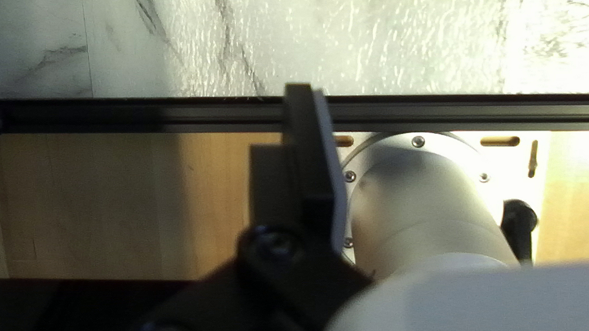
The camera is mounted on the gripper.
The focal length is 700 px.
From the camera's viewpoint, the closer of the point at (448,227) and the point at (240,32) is the point at (448,227).
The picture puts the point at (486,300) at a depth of 7.7 cm.
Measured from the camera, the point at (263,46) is 49.4 cm away.
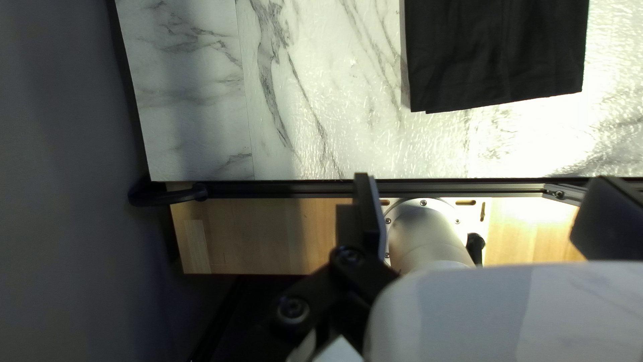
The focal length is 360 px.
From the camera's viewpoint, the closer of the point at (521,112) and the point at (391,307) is the point at (391,307).
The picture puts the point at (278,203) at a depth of 54.3 cm.
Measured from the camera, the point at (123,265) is 51.2 cm away.
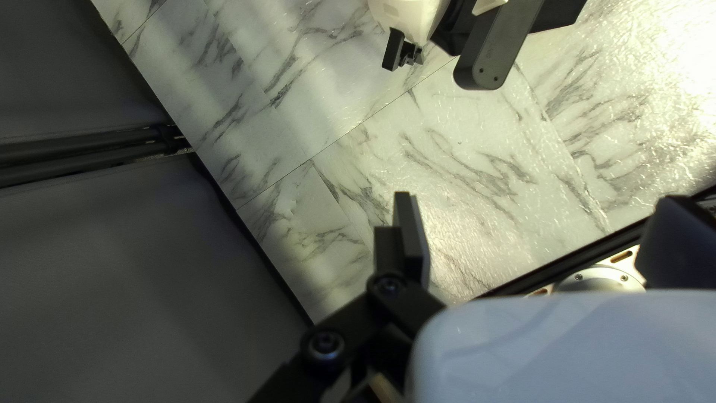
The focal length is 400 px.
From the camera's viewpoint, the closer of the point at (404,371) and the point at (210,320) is the point at (404,371).
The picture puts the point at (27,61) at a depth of 49.7 cm.
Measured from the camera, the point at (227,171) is 64.3 cm away.
